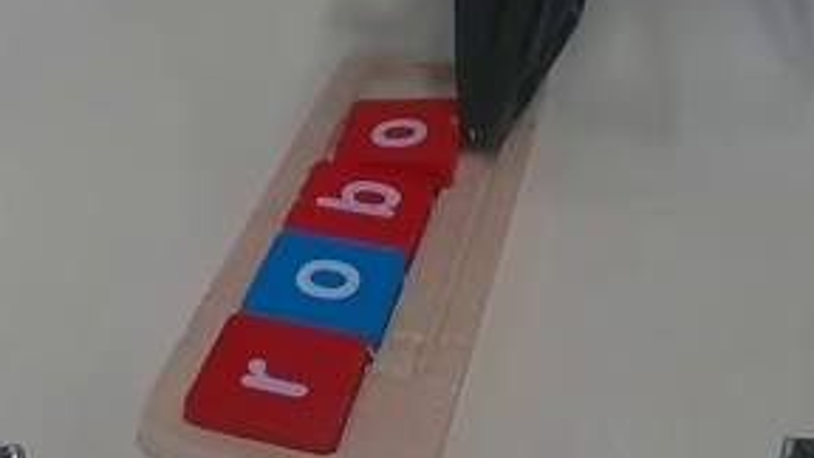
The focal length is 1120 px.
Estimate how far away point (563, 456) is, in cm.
23.3
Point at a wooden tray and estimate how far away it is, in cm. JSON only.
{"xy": [391, 445], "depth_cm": 23.4}
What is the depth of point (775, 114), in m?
0.331
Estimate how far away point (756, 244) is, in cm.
28.8
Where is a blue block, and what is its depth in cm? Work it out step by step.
Pixel: (317, 281)
Endpoints: (263, 265), (396, 302)
Size in the image = sqrt((396 - 263)^2 + (302 - 265)^2) = 138 px
Real size ≈ 3.4 cm
Depth = focal length * real size / size in the image = 1120 * 3.4 / 138 = 27.6 cm
